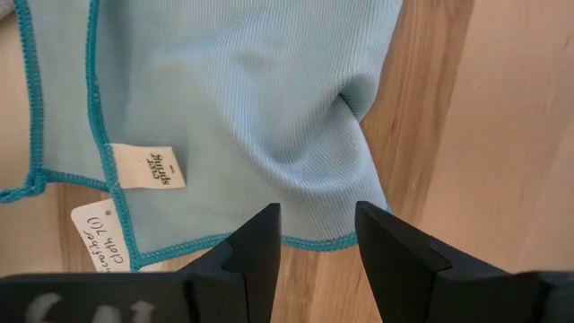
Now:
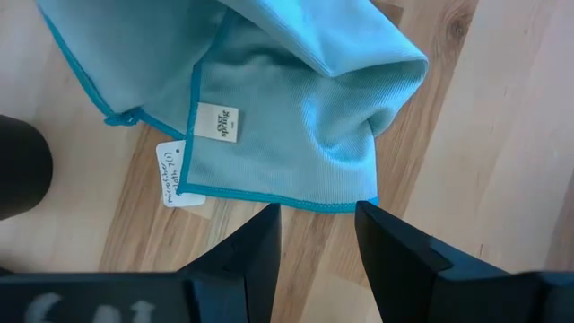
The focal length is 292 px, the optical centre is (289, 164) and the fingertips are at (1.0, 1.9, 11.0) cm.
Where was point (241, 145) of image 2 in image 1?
[190, 188]
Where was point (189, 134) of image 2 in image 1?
[115, 189]
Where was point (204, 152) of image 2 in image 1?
[146, 208]
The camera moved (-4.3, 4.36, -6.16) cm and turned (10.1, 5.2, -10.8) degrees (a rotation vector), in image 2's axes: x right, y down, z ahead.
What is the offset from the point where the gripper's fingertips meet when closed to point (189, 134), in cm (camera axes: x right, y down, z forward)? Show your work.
Same point in image 1: (115, 189)
Lens distortion: small
Corrected for the turn = (115, 189) rotated by (-10.1, -5.2, 10.8) degrees = (66, 206)
Shift in x = 66 − 189 = -123 px
Pixels from centre = 66 − 289 = -223 px
Depth = (focal length × move right − pixels from centre × move ahead) ÷ shift = (292 × (-4.3) − (-223) × (-6.16)) ÷ (-123) = (-1255.6 − 1373.68) ÷ (-123) = -2629.28 ÷ (-123) = 21.4 cm
Right of the camera = (x − centre x) × depth ÷ focal length = (189 − 289) × 21.4 ÷ 292 = -7.3 cm
Down from the camera = (y − centre y) × depth ÷ focal length = (134 − 164) × 21.4 ÷ 292 = -2.2 cm
Offset = (right, down, depth) − fingertips = (-7.3, -2.2, 21.4) − (1.0, 1.9, 11.0) = (-8.3, -4.1, 10.4) cm
If I closed now, would that point be between the fingertips? no
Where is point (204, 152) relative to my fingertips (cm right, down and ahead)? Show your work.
Same point in image 1: (146, 208)
Lens distortion: small
Corrected for the turn = (146, 208) rotated by (-10.1, -5.2, 10.8) degrees = (94, 233)
Shift in x = 94 − 204 = -110 px
Pixels from centre = 94 − 289 = -195 px
Depth = (focal length × move right − pixels from centre × move ahead) ÷ shift = (292 × (-4.3) − (-195) × (-6.16)) ÷ (-110) = (-1255.6 − 1201.2) ÷ (-110) = -2456.8 ÷ (-110) = 22.3 cm
Right of the camera = (x − centre x) × depth ÷ focal length = (204 − 289) × 22.3 ÷ 292 = -6.5 cm
Down from the camera = (y − centre y) × depth ÷ focal length = (152 − 164) × 22.3 ÷ 292 = -0.9 cm
Offset = (right, down, depth) − fingertips = (-6.5, -0.9, 22.3) − (1.0, 1.9, 11.0) = (-7.5, -2.8, 11.3) cm
If I closed now, would that point be between the fingertips? no
